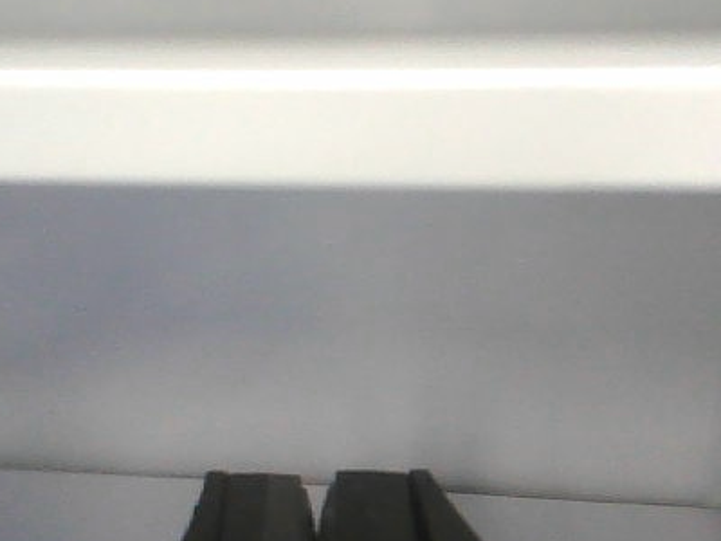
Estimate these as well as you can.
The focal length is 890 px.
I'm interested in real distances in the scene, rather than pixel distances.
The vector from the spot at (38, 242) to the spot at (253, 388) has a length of 16.2 cm.
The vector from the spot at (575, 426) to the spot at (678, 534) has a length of 8.2 cm.
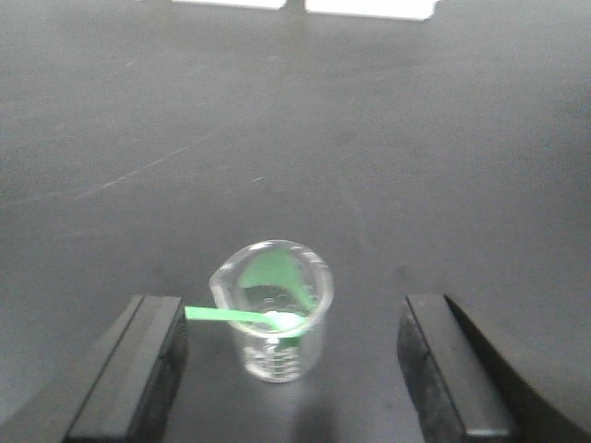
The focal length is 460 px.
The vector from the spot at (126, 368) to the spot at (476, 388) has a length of 6.4 cm.
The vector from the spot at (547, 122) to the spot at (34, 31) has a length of 49.2 cm.
